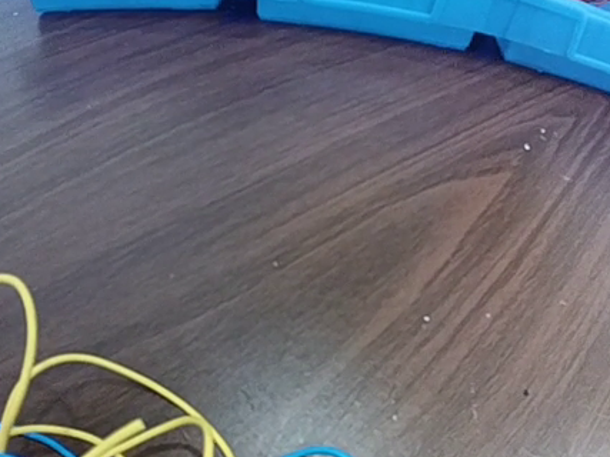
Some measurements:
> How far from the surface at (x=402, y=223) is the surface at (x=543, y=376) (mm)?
74 millimetres
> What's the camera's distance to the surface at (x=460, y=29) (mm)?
249 millimetres
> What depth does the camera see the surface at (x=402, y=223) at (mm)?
175 millimetres
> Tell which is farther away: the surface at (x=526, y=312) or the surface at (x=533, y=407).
the surface at (x=526, y=312)
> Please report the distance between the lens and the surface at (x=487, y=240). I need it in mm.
173 millimetres
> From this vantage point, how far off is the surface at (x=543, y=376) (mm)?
139 millimetres
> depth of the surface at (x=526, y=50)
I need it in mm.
252 millimetres
